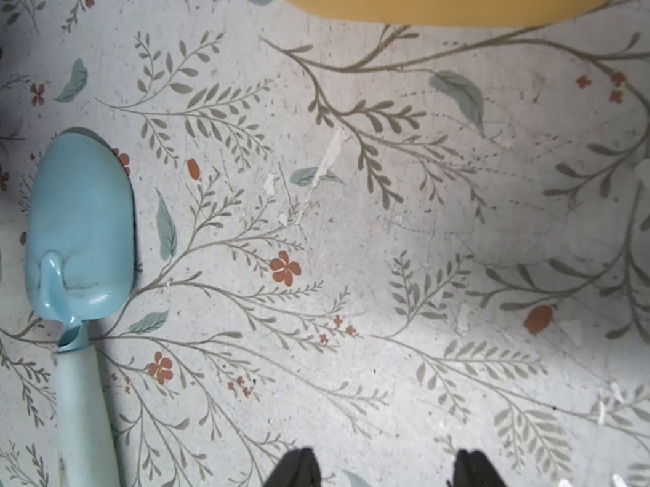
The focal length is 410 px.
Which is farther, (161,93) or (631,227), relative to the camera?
(161,93)

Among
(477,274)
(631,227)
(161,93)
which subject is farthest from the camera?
(161,93)

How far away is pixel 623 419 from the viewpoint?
0.125 meters

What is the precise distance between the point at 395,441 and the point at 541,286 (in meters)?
0.082

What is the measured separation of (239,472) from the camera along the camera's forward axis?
0.206m

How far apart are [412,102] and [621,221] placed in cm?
8.2

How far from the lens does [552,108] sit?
129mm

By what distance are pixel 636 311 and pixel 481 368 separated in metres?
0.055

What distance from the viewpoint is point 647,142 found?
11.6cm

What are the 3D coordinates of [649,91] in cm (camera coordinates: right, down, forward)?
(10.1, -4.4, 11.4)

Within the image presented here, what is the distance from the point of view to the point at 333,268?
0.569 feet

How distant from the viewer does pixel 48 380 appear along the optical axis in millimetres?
269

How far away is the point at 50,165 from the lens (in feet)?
0.765

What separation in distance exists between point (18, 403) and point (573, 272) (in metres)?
0.319

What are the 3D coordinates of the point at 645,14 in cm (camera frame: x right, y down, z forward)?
(9.9, -6.6, 11.3)

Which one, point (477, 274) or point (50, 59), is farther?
point (50, 59)

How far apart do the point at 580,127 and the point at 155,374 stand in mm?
220

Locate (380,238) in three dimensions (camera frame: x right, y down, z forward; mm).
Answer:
(23, -2, 162)

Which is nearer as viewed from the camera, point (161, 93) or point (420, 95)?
point (420, 95)

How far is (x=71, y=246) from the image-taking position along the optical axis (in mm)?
222

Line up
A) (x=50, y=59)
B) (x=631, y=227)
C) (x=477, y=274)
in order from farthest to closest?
(x=50, y=59), (x=477, y=274), (x=631, y=227)

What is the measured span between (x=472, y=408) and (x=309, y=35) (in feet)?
0.495

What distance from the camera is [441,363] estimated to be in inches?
6.07
